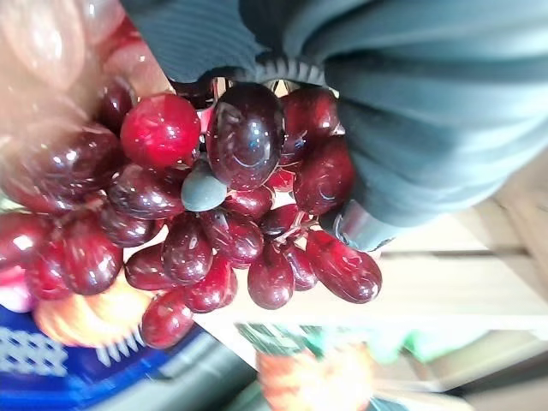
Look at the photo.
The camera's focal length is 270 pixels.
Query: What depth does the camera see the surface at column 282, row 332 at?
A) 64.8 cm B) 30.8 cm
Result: B)
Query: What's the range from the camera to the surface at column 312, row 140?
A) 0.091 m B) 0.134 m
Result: A)
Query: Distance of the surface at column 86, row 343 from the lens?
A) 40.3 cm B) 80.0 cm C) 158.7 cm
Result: A)
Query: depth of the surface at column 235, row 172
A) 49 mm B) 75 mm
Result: B)
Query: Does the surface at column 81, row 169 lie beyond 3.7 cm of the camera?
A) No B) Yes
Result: B)
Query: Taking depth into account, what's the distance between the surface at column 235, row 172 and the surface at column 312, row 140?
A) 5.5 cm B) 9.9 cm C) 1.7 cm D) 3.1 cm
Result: D)
